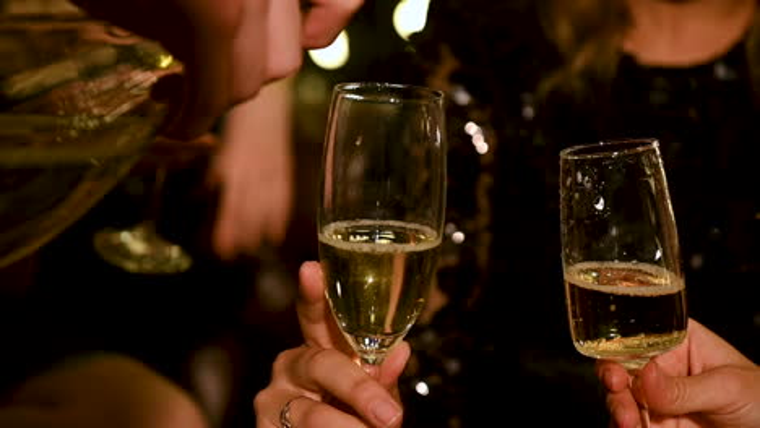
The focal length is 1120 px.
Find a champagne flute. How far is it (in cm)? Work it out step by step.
Location: (382, 209)
Edge pixels: (372, 365), (388, 83)
Apparent span = √((388 − 372)² + (365 − 83)²) = 282 px
Physical span ≈ 13.4 cm
Depth = focal length × physical span ÷ apparent span = 1120 × 13.4 ÷ 282 = 53.2 cm
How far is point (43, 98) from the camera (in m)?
0.317
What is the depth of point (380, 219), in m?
0.532
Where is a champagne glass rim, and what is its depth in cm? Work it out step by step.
Location: (385, 91)
Edge pixels: (335, 89), (442, 94)
Apparent span = √((442 − 335)² + (94 − 89)²) = 107 px
Physical span ≈ 5.1 cm
Depth = focal length × physical span ÷ apparent span = 1120 × 5.1 ÷ 107 = 53.4 cm
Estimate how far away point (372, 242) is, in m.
0.521
